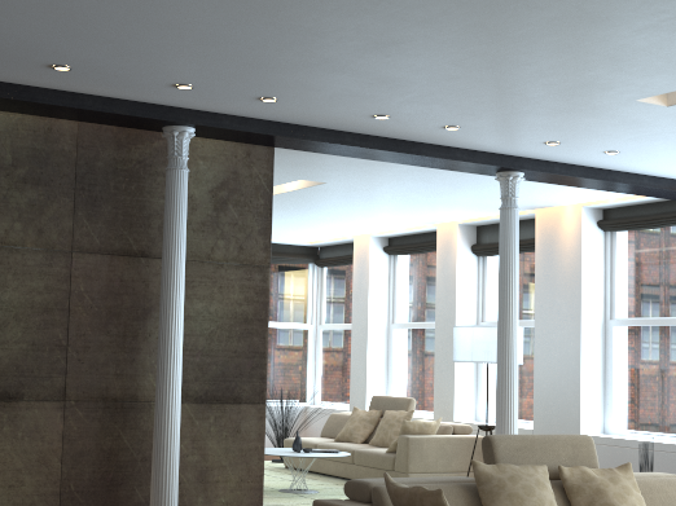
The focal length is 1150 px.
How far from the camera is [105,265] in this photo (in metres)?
7.78

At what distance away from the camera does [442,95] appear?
7206mm

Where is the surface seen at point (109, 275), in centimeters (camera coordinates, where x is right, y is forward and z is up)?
(-157, 779, -15)

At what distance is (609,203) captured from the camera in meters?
11.8

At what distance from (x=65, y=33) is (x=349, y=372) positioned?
10677mm

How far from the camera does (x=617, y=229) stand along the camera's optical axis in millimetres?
11963

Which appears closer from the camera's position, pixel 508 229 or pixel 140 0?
pixel 140 0

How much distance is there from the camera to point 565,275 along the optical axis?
12.2 metres

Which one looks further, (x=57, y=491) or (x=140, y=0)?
(x=57, y=491)

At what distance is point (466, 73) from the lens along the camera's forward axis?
6.65 m

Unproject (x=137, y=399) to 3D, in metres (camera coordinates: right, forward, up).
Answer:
(-1.38, 7.84, -1.01)

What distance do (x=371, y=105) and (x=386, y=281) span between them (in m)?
8.00

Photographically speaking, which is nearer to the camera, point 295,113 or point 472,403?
point 295,113

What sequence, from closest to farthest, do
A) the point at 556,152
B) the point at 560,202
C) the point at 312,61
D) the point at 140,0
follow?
the point at 140,0, the point at 312,61, the point at 556,152, the point at 560,202

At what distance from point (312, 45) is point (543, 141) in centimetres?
301

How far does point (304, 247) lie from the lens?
16.9 metres

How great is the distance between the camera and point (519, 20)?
18.4ft

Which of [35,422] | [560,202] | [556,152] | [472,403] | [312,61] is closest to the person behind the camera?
[312,61]

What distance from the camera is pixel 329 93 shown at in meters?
7.22

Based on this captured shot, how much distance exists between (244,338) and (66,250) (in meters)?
1.48

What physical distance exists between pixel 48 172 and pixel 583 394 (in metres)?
6.46

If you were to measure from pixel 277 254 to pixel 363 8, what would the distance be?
36.7ft

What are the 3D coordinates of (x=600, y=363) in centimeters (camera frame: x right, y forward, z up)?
(268, 1203, -113)
